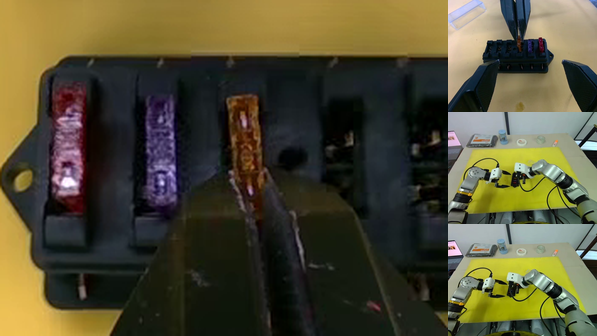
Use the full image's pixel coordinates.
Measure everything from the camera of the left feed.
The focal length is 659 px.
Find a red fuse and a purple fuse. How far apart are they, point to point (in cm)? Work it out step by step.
Red fuse: at (68, 151), depth ~ 10.8 cm
Purple fuse: at (159, 151), depth ~ 10.9 cm
Offset across the image ~ 1.5 cm
Depth offset = 10.9 - 10.8 = 0.1 cm
Total distance = sqrt(offset across the image**2 + depth offset**2) = sqrt(1.5**2 + 0.1**2) = 1.5 cm
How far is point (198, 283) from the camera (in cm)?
6.7
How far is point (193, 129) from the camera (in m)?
0.114
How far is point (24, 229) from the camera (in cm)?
13.3
